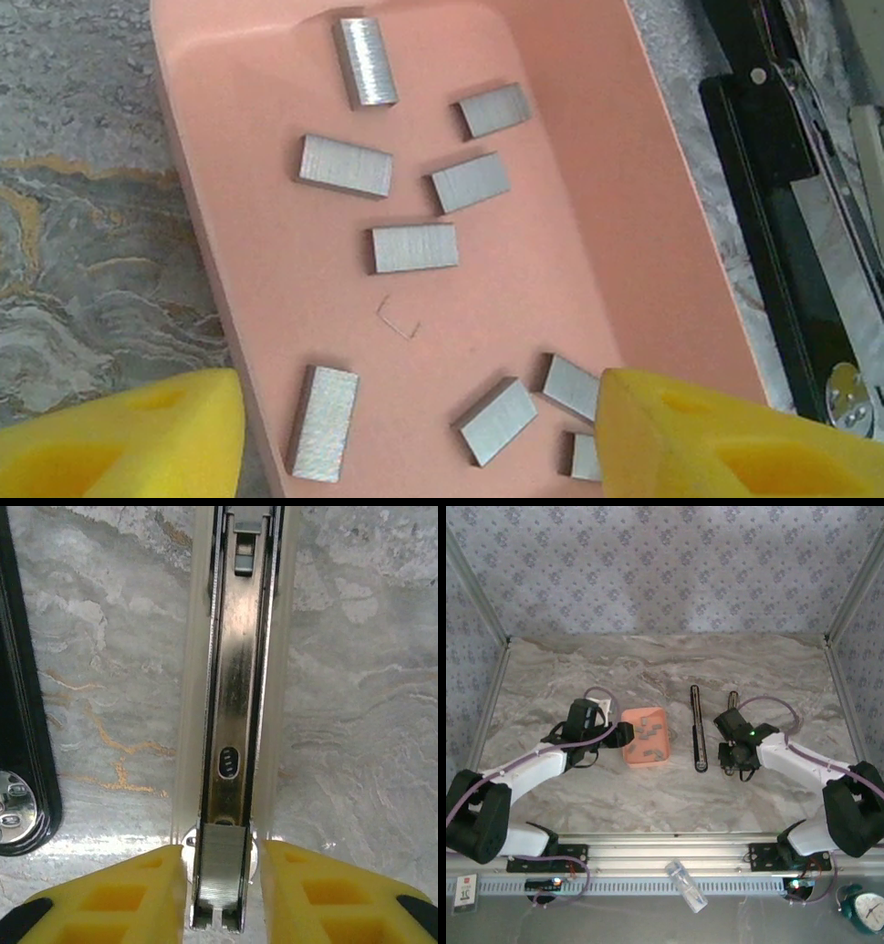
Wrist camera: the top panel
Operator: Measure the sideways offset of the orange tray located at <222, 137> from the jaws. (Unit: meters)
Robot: Left by 0.050 meters
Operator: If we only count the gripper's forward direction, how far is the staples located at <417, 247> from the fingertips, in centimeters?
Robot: 8.8 centimeters
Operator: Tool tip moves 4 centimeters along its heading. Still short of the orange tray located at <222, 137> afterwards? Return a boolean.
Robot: True
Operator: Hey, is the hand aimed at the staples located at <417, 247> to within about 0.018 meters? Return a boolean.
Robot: False
